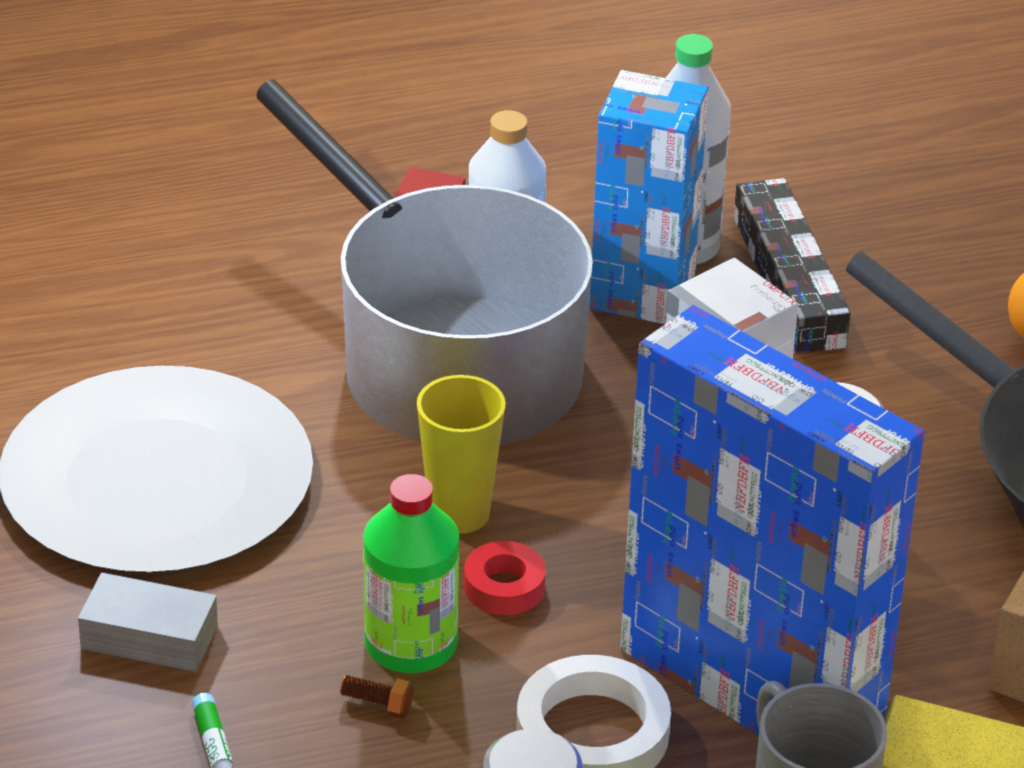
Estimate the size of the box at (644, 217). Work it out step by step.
Physical size ~ 20.8 cm
Endpoints: (637, 317), (655, 77)
Size in the image = sqrt((655 - 637)**2 + (317 - 77)**2) = 241 px
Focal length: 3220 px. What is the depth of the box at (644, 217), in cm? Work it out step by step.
Depth = focal length * physical size / size in the image = 3220 * 20.8 / 241 = 277.9 cm
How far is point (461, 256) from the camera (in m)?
2.679
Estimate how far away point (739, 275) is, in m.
2.439
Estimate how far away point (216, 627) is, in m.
2.395
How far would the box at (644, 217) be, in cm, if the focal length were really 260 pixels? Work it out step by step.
Depth = focal length * physical size / size in the image = 260 * 20.8 / 241 = 22.4 cm
